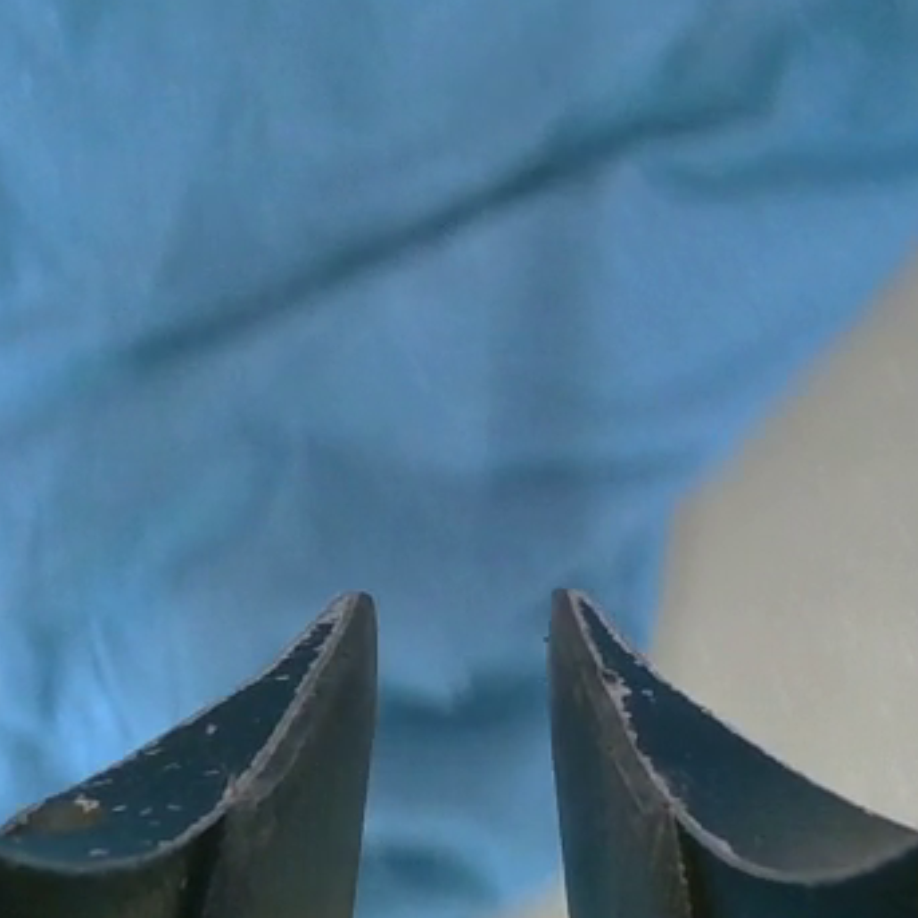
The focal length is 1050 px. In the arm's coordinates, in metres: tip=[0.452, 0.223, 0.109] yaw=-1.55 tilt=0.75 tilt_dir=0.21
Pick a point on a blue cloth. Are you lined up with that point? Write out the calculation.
Blue cloth: at (277, 212)
Going straight down, the gripper lands at: (518, 530)
Gap right in the image: about -0.051 m
Gap up in the image: about 0.062 m
Image right, in the arm's axes = (cos(yaw), sin(yaw)) = (cos(-1.55), sin(-1.55)) = (0.021, -1.000)
Image up, in the arm's axes = (-sin(yaw), cos(yaw)) = (1.000, 0.021)
Move = gap right * image right + gap up * image up = -0.051 * (0.021, -1.000) + 0.062 * (1.000, 0.021) = (0.061, 0.052) m
Goal = tip + move = (0.452, 0.223) + (0.061, 0.052) = (0.513, 0.275) m
Distance to move = sqrt(0.061^2 + 0.052^2) = 0.080 m
Lined up (within 0.02 m)? 0.080 >= 0.02, so no
